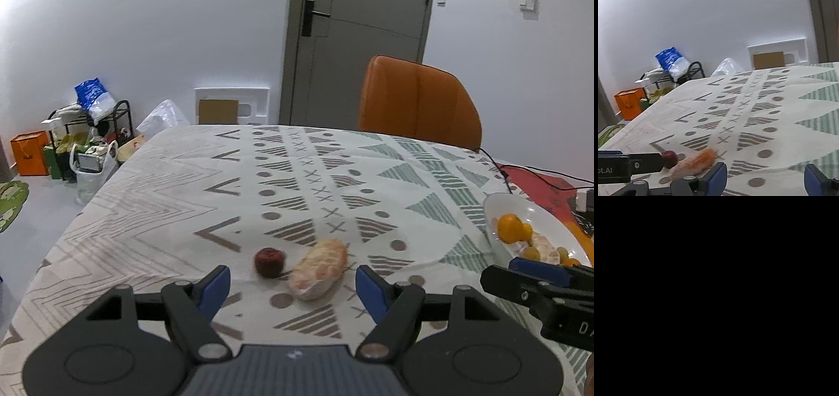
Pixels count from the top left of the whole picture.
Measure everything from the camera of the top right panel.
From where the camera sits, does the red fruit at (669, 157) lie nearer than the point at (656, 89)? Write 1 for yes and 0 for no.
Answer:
1
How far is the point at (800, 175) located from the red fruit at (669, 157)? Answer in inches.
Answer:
About 6.9 in
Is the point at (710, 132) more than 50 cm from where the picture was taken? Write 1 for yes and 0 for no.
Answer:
0
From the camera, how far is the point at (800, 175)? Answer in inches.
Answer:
About 8.5 in
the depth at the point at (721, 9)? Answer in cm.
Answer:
About 175.5 cm
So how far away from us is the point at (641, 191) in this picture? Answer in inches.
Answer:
About 3.2 in
